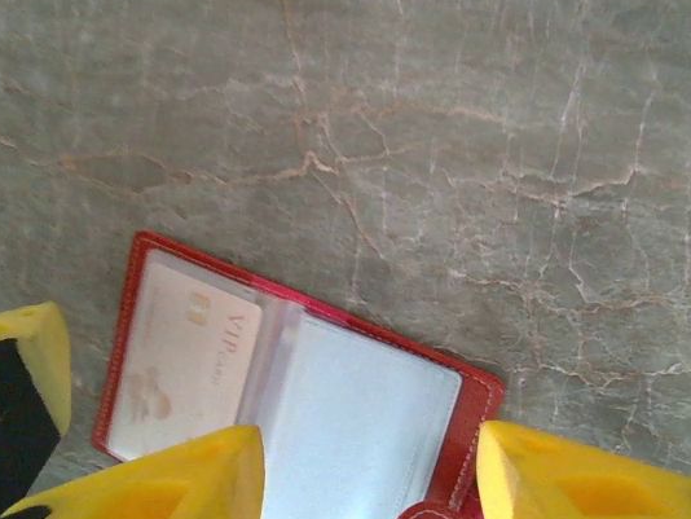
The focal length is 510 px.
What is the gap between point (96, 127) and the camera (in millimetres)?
225

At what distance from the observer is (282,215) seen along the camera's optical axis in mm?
192

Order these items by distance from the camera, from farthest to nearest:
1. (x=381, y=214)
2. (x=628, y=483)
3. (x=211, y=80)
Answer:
1. (x=211, y=80)
2. (x=381, y=214)
3. (x=628, y=483)

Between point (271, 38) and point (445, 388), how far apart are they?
141 mm

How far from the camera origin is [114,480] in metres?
0.072

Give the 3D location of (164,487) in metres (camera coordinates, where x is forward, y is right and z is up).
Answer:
(0.072, -0.025, -0.032)

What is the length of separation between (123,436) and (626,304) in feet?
0.665

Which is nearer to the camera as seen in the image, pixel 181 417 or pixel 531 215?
pixel 531 215

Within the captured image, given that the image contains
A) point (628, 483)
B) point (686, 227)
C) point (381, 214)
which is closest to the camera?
point (628, 483)

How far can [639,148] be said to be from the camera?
0.469 ft

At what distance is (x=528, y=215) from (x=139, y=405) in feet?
0.565

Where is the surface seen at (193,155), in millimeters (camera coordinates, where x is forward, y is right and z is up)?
(206, -61, 42)

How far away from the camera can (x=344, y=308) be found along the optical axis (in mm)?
185

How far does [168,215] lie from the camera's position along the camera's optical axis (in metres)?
0.214

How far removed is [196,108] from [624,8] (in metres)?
0.154

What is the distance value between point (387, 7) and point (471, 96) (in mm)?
43

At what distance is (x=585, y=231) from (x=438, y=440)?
0.278ft

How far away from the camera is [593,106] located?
14.7 centimetres

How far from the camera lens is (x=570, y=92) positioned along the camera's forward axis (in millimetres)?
149

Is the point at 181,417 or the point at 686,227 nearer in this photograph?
the point at 686,227

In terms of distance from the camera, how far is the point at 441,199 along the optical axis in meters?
0.168

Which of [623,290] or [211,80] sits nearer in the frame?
[623,290]

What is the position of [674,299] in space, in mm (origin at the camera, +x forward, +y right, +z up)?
(143, 96, -12)
